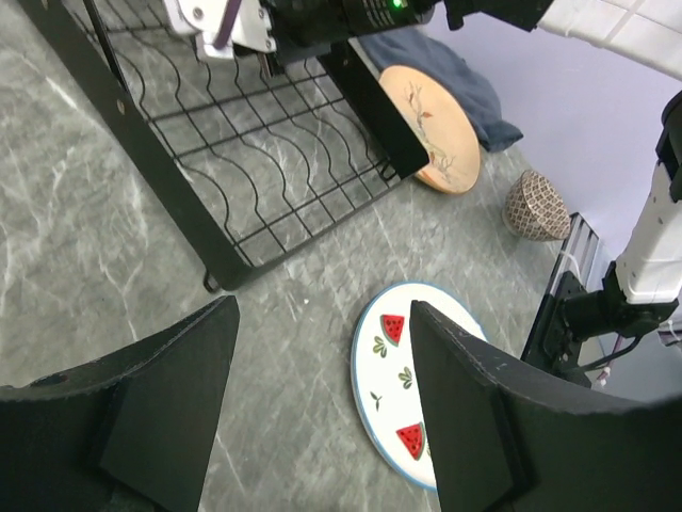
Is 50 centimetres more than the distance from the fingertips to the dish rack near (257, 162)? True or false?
True
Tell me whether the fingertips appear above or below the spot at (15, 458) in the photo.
Above
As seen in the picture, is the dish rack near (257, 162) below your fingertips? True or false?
False
